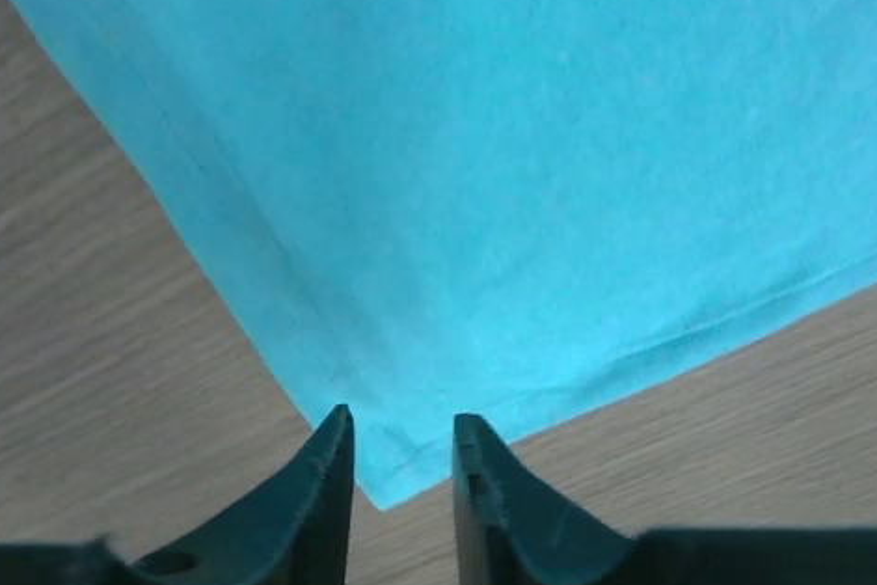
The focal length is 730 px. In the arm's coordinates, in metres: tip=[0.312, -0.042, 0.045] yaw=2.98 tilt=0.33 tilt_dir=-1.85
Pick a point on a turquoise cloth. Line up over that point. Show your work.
Turquoise cloth: at (503, 151)
Going straight down, the gripper lands at: (403, 338)
Gap right in the picture ≈ 0.021 m
Gap up in the picture ≈ 0.047 m
Picture right, in the arm's axes = (cos(yaw), sin(yaw)) = (cos(2.98), sin(2.98)) = (-0.987, 0.161)
Picture up, in the arm's axes = (-sin(yaw), cos(yaw)) = (-0.161, -0.987)
Move = gap right × picture right + gap up × picture up = 0.021 × (-0.987, 0.161) + 0.047 × (-0.161, -0.987) = (-0.028, -0.043) m
Goal = tip + move = (0.312, -0.042) + (-0.028, -0.043) = (0.284, -0.085) m
Distance to move = √((-0.028)² + (-0.043)²) = 0.051 m
Lined up already (within 0.02 m)? 0.051 ≥ 0.02, so no
